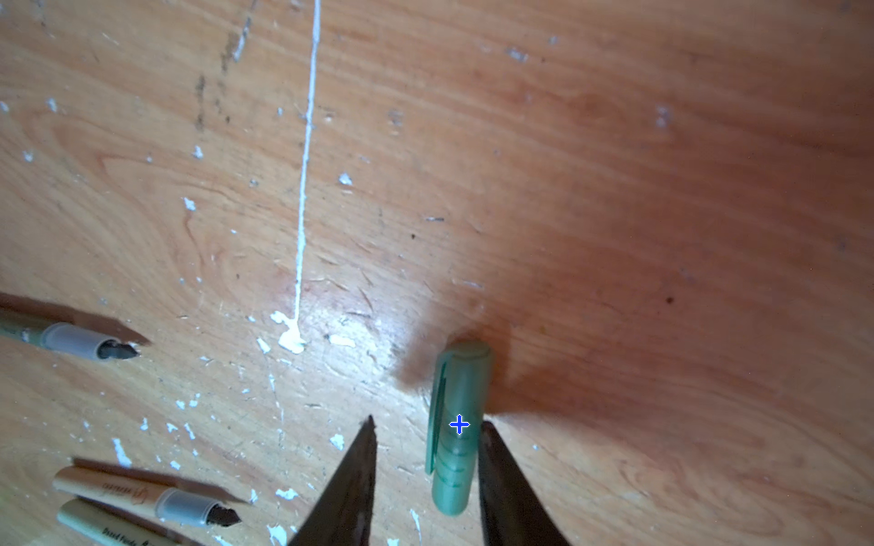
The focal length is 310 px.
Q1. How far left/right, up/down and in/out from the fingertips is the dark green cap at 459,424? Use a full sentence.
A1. For the jaws to reach the dark green cap at 459,424, they need to travel 11 mm to the right, 4 mm up and 1 mm forward.

